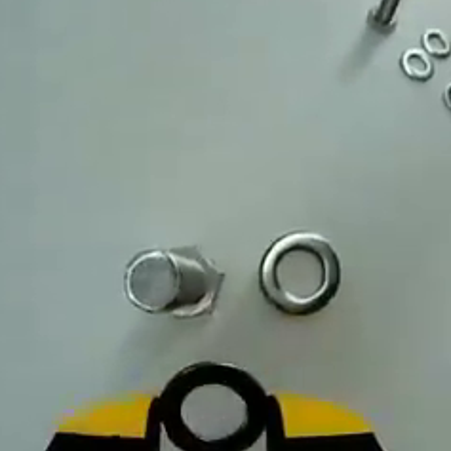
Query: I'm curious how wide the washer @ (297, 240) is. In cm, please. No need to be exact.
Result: Looks like 4cm.
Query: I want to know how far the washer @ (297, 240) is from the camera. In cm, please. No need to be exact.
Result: I'd say 18cm.
